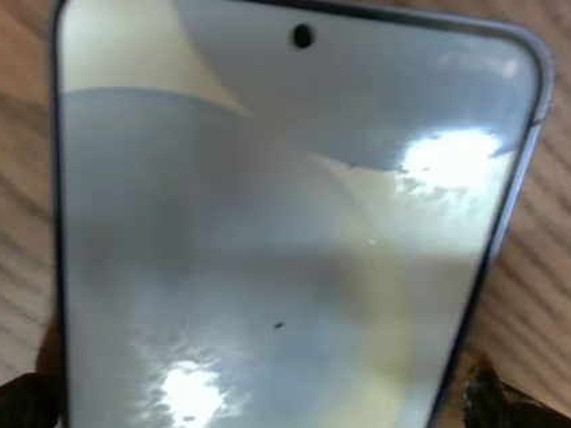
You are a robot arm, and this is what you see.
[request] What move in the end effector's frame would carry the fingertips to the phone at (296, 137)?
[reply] right 0.2 inches, up 2.2 inches, forward 0.2 inches
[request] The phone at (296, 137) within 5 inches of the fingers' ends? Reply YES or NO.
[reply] YES
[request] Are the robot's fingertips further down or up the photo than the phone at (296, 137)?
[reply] down
